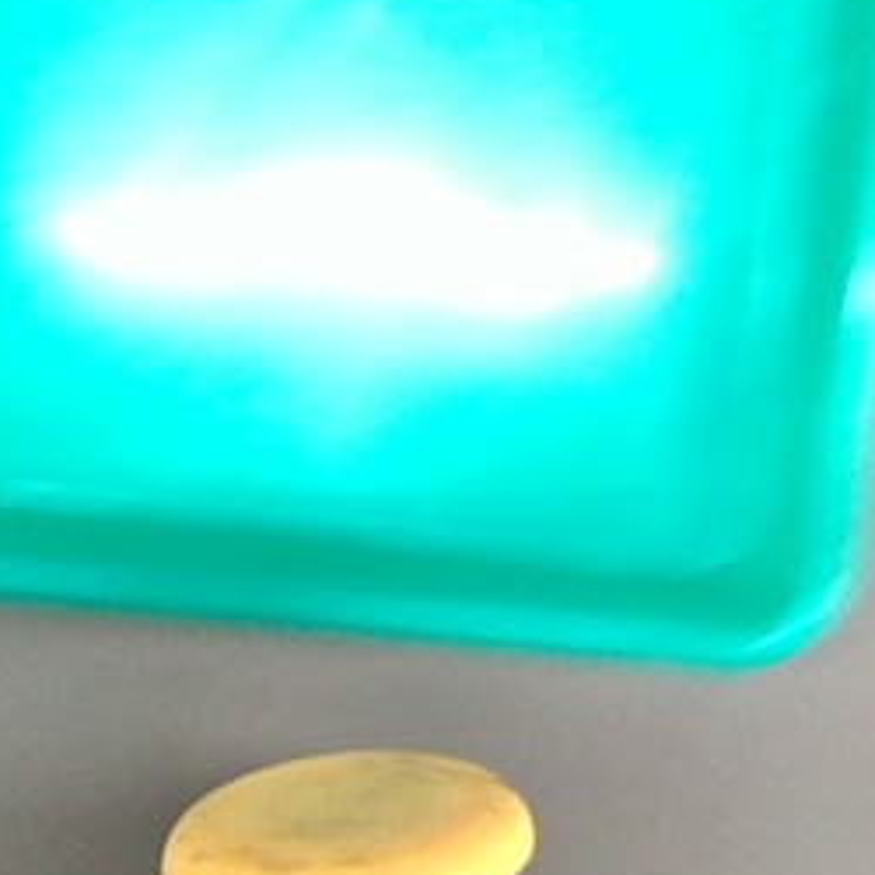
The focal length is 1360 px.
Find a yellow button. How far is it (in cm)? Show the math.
Position in the image: (351, 859)
Opposite edges: (162, 862), (526, 862)
Apparent size = 526 - 162 = 364 px
Real size ≈ 4.0 cm
Distance from the camera = focal length × real size / apparent size = 1360 × 4.0 / 364 = 14.9 cm
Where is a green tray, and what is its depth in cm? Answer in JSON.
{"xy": [341, 113], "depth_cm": 31.8}
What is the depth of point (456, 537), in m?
0.329
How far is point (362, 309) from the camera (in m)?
0.324
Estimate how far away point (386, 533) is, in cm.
32.6
